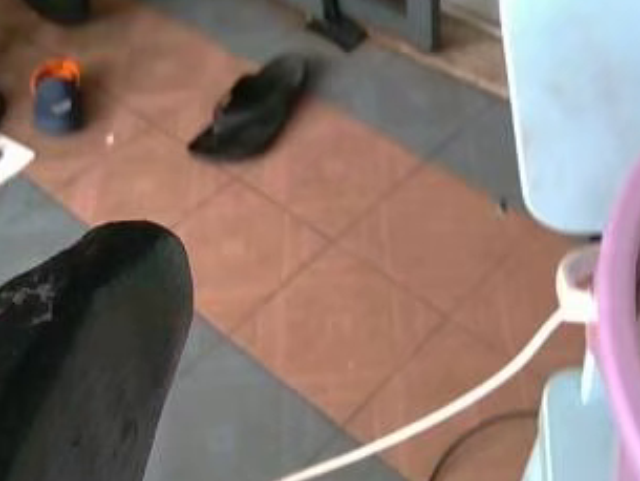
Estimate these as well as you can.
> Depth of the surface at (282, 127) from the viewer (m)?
1.155
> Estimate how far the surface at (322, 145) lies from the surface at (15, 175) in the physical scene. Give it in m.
0.412
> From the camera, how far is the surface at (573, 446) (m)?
0.569
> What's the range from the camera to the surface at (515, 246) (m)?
1.003
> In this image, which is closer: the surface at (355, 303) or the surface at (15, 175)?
surface at (355, 303)
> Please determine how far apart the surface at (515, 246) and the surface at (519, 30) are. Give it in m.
0.628
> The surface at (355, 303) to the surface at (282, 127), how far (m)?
0.294
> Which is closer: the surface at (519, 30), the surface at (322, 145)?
surface at (519, 30)
